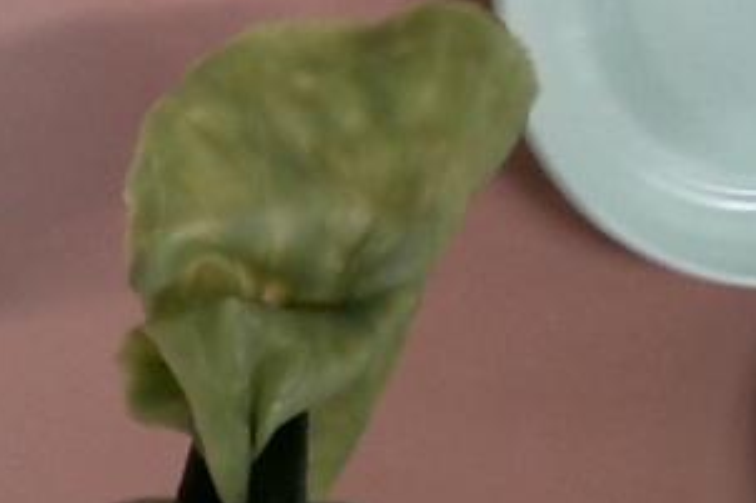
The width of the lettuce at pixel (311, 226) is 5 centimeters.
Along the camera's viewing axis, the lettuce at pixel (311, 226) is 16 centimeters out.
Measured along its longest side, the lettuce at pixel (311, 226) is about 8 centimeters.
